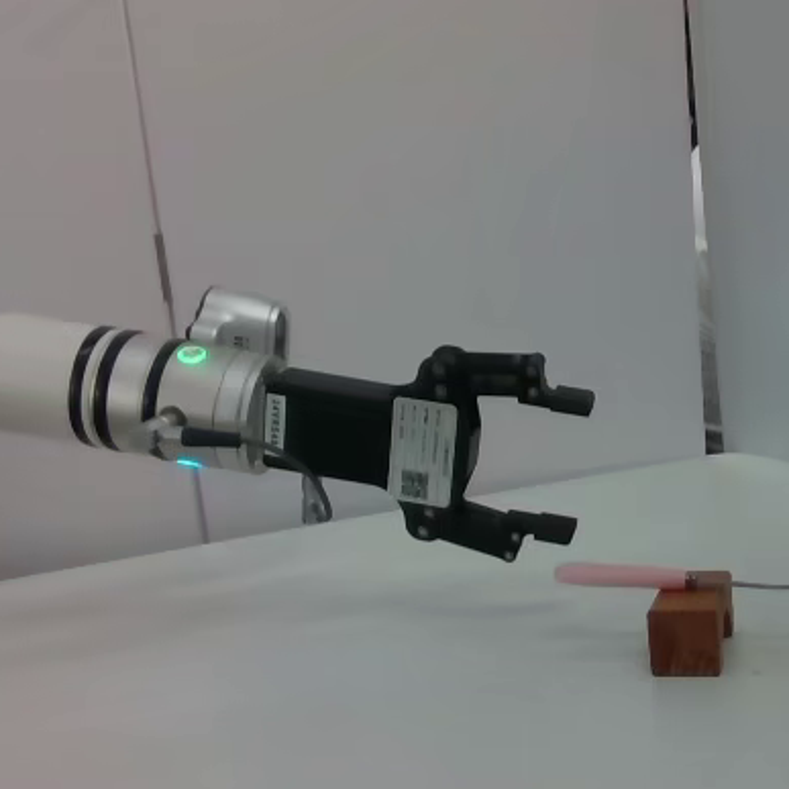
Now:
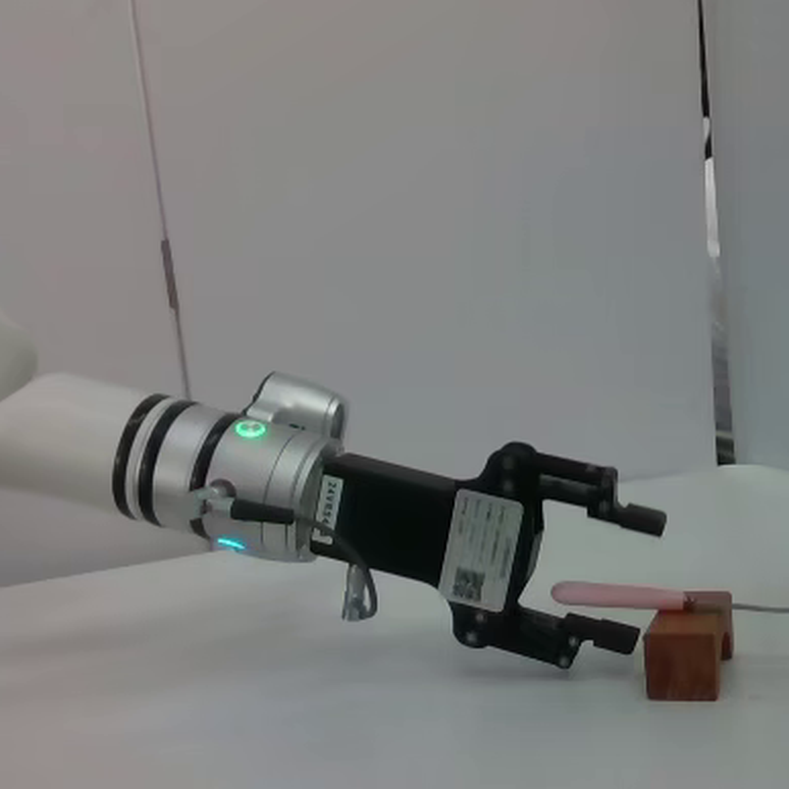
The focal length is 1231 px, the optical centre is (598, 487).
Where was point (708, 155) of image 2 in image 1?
[694, 145]
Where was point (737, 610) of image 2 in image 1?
[737, 588]
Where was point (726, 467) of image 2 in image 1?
[715, 456]
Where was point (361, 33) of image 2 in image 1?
[352, 27]
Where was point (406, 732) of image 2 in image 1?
[416, 710]
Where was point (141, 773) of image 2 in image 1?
[155, 753]
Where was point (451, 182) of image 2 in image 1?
[442, 175]
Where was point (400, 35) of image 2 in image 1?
[391, 29]
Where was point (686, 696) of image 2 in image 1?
[689, 671]
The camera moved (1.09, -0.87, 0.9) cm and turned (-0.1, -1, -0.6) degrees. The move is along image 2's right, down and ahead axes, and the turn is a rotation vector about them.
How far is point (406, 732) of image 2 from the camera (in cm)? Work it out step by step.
Match in image 1: (416, 710)
Lens distortion: small
With the camera's turn undone = (416, 710) rotated by (0.1, 1, 0.6) degrees = (436, 705)
Shift in x = 436 − 406 = 30 px
Pixels from centre = 436 − 598 = -162 px
Depth = (focal length × move right − pixels from centre × move ahead) ÷ shift = (1231 × 1.09 − (-162) × 0.9) ÷ 30 = (1341.79 − (-145.8)) ÷ 30 = 1487.59 ÷ 30 = 49.6 cm
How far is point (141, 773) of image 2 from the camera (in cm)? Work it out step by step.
Match in image 1: (155, 753)
Lens distortion: small
With the camera's turn undone = (155, 753) rotated by (0.1, 1, 0.6) degrees = (177, 745)
Shift in x = 177 − 141 = 36 px
Pixels from centre = 177 − 598 = -421 px
Depth = (focal length × move right − pixels from centre × move ahead) ÷ shift = (1231 × 1.09 − (-421) × 0.9) ÷ 36 = (1341.79 − (-378.9)) ÷ 36 = 1720.69 ÷ 36 = 47.8 cm
